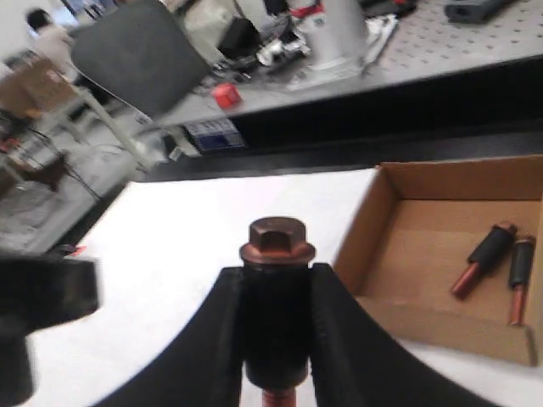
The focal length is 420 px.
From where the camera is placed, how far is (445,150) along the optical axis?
51.4 cm

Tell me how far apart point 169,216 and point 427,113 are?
19.17 inches

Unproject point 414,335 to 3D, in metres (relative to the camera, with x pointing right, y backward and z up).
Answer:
(0.112, -0.336, -0.120)

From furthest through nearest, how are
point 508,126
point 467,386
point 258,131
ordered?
point 258,131
point 508,126
point 467,386

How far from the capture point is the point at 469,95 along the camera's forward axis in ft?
1.681

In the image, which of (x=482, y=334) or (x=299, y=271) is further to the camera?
(x=482, y=334)

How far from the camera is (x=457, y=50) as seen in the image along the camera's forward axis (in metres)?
0.561

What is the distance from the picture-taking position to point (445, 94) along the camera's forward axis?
1.747 ft

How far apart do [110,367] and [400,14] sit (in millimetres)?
760

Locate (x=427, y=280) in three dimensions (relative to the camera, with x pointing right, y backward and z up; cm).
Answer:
(13.7, -37.7, -8.5)

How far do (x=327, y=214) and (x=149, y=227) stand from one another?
405 millimetres

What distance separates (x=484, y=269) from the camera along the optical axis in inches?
13.74

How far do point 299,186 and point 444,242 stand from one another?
0.859ft

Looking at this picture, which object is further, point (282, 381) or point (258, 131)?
point (258, 131)

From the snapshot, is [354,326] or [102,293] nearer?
[354,326]

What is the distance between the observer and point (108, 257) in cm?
78.4

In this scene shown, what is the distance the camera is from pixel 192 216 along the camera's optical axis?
2.401ft

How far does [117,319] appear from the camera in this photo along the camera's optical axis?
0.597 metres

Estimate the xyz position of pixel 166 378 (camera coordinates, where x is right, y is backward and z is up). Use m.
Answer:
(-0.019, -0.073, -0.034)

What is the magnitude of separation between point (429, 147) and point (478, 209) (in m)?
0.144

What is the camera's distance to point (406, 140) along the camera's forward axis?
575 millimetres

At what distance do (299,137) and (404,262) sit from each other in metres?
0.384

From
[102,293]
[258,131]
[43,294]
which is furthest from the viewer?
[258,131]
